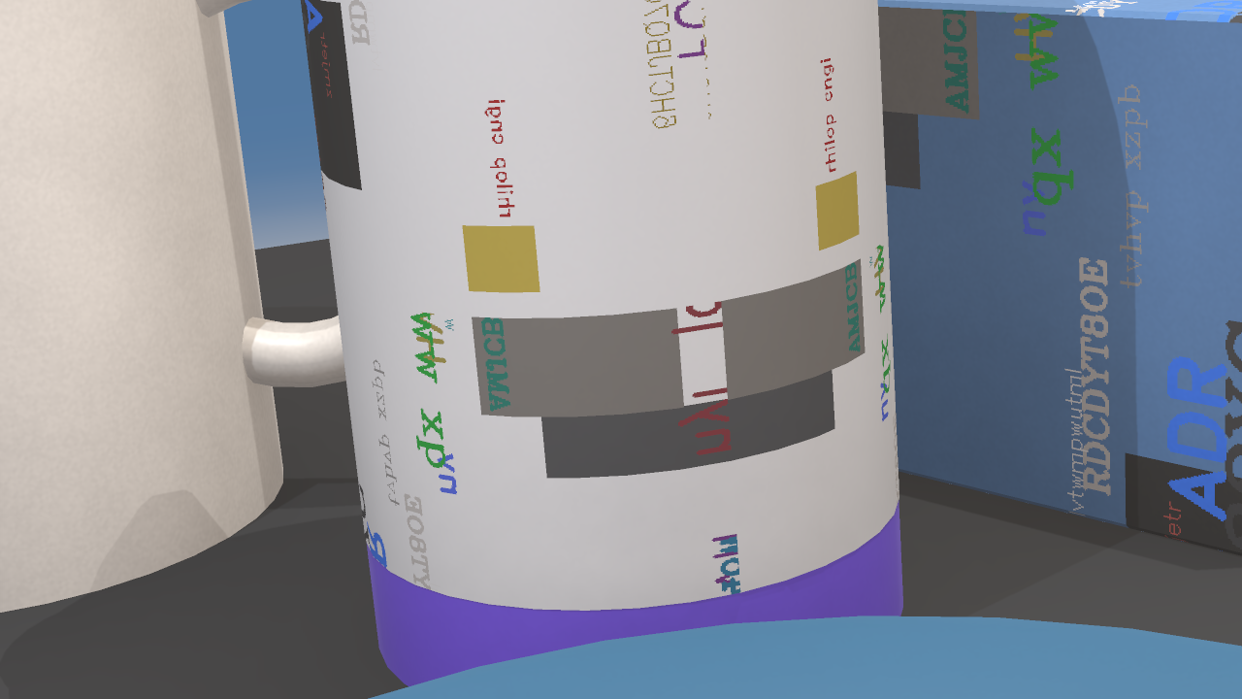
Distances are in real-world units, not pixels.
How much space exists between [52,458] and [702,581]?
0.337 ft

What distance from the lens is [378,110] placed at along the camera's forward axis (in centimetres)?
23.4

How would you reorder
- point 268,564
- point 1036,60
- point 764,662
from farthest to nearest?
point 268,564, point 1036,60, point 764,662

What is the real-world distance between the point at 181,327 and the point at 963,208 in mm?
113

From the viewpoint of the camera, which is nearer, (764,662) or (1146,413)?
(764,662)

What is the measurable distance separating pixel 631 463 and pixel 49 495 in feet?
0.326

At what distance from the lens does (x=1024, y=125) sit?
0.287m

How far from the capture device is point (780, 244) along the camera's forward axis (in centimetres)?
23.5

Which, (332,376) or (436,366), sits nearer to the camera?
(436,366)

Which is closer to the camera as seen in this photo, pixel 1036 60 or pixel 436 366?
pixel 436 366

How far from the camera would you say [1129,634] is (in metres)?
0.220

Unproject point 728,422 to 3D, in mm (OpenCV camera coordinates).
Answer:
(12, 8, 237)

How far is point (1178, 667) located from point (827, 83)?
7.4cm

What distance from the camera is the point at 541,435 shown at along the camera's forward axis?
23.6 centimetres

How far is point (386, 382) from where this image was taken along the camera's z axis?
0.247m

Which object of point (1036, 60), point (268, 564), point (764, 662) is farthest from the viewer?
point (268, 564)

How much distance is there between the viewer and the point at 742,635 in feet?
0.747

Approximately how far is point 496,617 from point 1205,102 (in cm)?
11.0

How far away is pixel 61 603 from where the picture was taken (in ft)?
0.971

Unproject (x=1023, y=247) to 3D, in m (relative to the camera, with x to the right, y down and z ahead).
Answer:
(0.056, -0.014, 0.292)

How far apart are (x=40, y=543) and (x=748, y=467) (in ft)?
0.364

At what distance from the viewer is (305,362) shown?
0.318m

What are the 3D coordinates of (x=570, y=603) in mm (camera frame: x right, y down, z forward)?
(-6, 29, 241)
